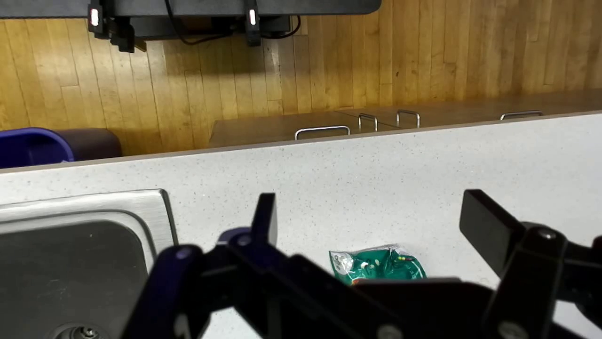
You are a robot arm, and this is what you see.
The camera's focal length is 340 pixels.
what is distance of the blue bin @ 42,147 to the camera
A) 367 mm B) 605 mm C) 1647 mm D) 998 mm
-> D) 998 mm
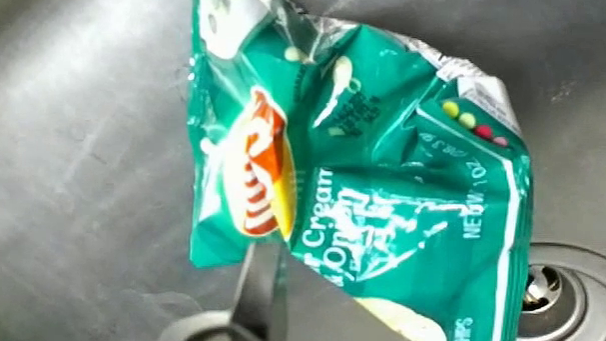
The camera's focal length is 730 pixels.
what is distance of the green cream-and-onion chips packet @ 364,183 to the camera
A) 468 mm B) 58 mm C) 116 mm D) 233 mm
-> D) 233 mm
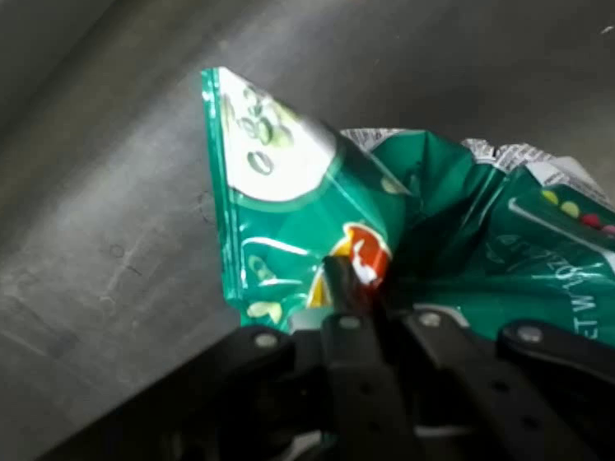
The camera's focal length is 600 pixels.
what is distance of the bare basin floor @ 86,286 to the camera
A) 297 mm B) 878 mm C) 511 mm
-> A) 297 mm
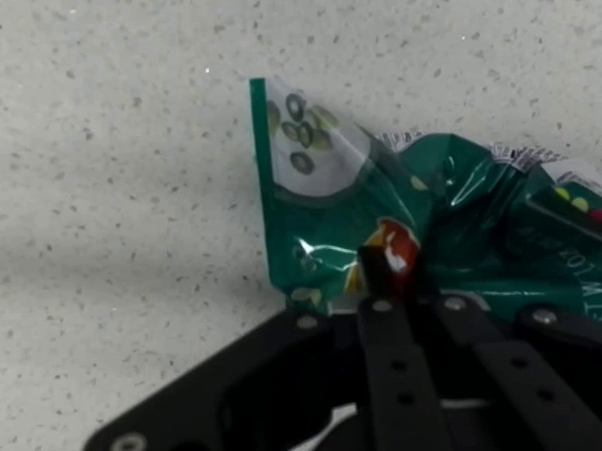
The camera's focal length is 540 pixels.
what is distance of the packet @ 558,259 to the camera
A) 151 mm B) 70 mm C) 103 mm D) 48 mm
-> A) 151 mm
